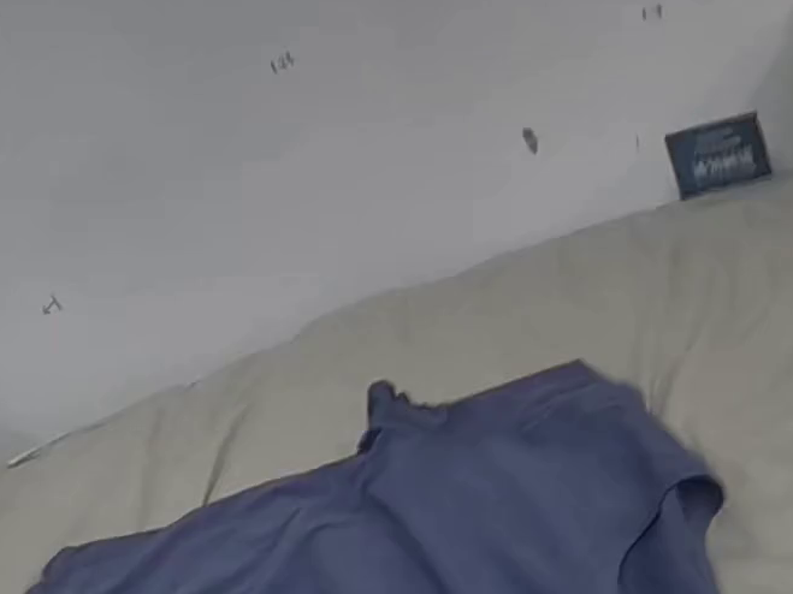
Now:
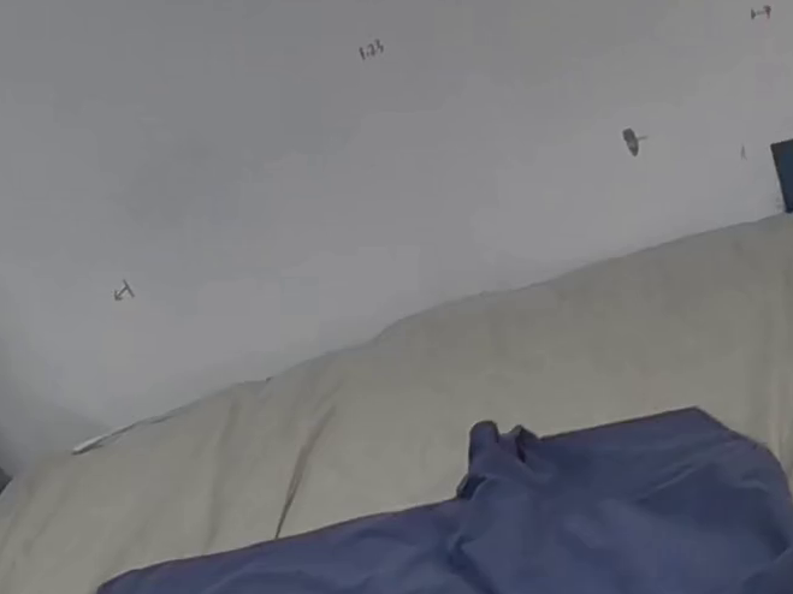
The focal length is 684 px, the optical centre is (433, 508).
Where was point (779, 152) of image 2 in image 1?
[673, 142]
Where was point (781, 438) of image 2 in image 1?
[653, 385]
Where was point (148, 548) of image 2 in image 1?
[84, 539]
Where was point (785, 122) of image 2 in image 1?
[678, 113]
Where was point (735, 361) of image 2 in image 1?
[618, 329]
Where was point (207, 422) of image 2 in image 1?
[136, 425]
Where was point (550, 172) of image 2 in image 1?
[454, 171]
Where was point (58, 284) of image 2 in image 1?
out of view
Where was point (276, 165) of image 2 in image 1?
[194, 176]
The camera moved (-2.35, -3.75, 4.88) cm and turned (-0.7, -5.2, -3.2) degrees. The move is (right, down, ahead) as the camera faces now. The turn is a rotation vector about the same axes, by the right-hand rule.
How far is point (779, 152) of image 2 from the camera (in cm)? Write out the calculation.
Same point in image 1: (673, 142)
Lens distortion: too large to triangulate
Depth by eye ~ 91.9 cm
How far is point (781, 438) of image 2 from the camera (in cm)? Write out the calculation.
Same point in image 1: (653, 385)
Lens distortion: too large to triangulate
Depth by eye ~ 44.2 cm
